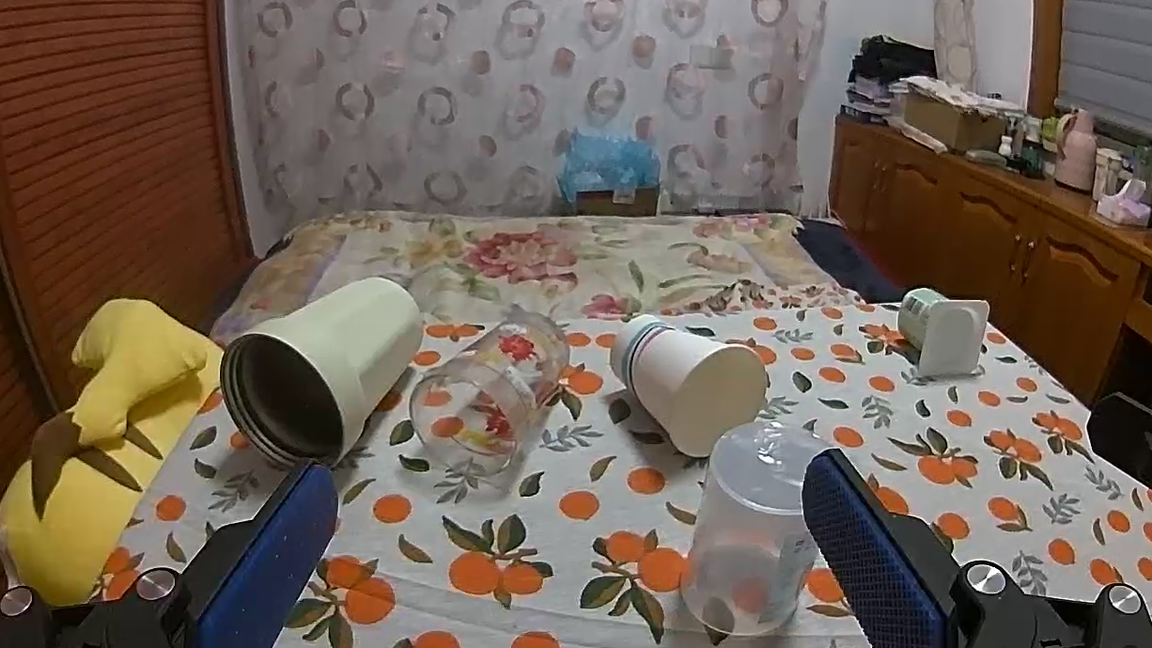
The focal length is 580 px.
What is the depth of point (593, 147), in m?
2.17
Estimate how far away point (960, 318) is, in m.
0.38
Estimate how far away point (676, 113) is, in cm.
216.7
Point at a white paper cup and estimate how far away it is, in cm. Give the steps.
Position in the image: (701, 388)
Endpoints: (645, 408), (724, 343)
Size in pixels = √((724 - 645)² + (408 - 343)²) = 102 px
Actual size ≈ 5.9 cm
Distance = focal length × actual size / size in pixels = 580 × 5.9 / 102 = 33.5 cm
